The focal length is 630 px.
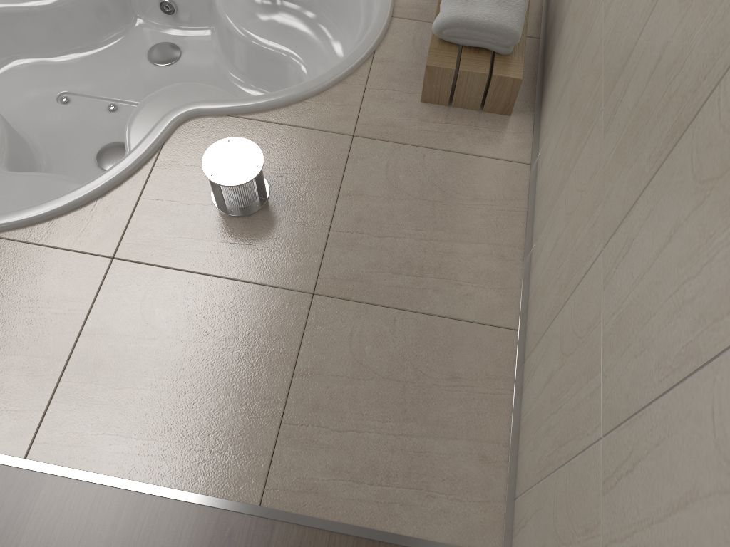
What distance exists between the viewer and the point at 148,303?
58.5 inches

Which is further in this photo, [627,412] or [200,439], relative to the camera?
[200,439]

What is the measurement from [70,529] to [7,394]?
0.33m

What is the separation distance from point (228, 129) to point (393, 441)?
0.96 metres

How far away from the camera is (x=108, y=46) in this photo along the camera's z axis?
109 inches

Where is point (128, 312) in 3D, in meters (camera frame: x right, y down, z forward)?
(-0.55, 0.09, 1.47)

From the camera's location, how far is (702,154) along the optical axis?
696 millimetres

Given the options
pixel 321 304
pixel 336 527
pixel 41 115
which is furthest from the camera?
pixel 41 115

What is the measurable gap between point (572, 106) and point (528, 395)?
25.4 inches

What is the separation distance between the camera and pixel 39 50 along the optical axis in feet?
8.88

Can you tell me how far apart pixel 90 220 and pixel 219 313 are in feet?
1.42

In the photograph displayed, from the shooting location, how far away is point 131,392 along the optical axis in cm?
138

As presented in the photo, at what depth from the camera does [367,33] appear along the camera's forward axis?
1916mm

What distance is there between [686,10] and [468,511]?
0.97m

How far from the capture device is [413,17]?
1984 millimetres

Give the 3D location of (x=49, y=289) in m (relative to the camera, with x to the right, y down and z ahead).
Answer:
(-0.75, 0.04, 1.50)

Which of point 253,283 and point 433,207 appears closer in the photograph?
point 253,283

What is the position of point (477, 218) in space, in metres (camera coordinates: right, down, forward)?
(0.29, -0.14, 1.63)

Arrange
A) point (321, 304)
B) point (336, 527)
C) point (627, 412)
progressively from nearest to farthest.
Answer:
point (627, 412), point (336, 527), point (321, 304)

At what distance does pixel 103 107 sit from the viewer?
8.63 feet

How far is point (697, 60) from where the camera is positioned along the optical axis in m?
0.76

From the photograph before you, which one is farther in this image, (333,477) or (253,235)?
(253,235)

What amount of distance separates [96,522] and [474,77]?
139 cm
